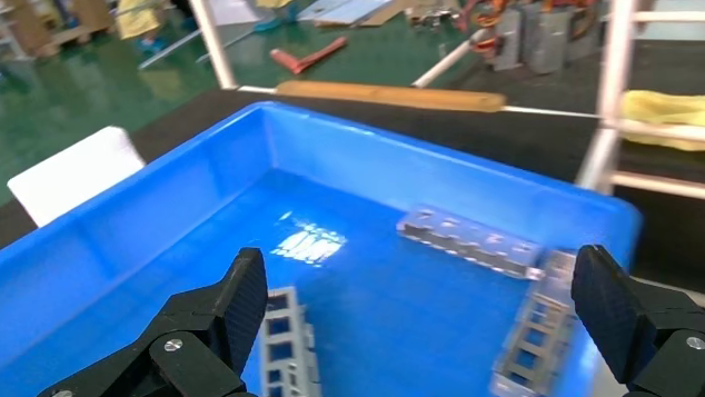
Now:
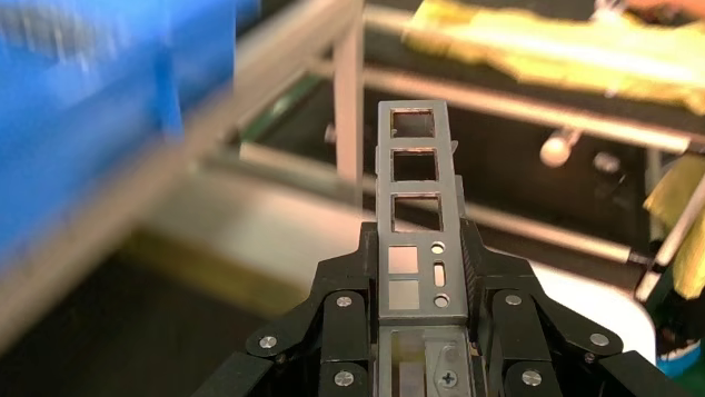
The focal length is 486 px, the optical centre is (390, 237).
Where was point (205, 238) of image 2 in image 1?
hidden
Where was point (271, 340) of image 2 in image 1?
on the gripper
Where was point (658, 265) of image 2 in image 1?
out of view
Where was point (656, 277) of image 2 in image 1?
out of view
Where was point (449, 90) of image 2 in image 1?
[667, 181]
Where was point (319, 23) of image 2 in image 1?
[601, 173]
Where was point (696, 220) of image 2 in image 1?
out of view
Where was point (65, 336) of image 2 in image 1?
out of view
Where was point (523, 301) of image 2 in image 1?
on the gripper
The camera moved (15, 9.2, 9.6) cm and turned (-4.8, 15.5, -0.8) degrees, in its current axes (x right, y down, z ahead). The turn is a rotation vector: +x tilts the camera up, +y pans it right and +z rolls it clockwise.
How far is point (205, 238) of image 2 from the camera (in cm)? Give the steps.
In image 1: hidden, so can't triangulate
Estimated depth ≈ 52.2 cm
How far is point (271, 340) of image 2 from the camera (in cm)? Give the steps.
In image 1: it moves with the camera, so can't triangulate
Estimated depth ≈ 10.9 cm
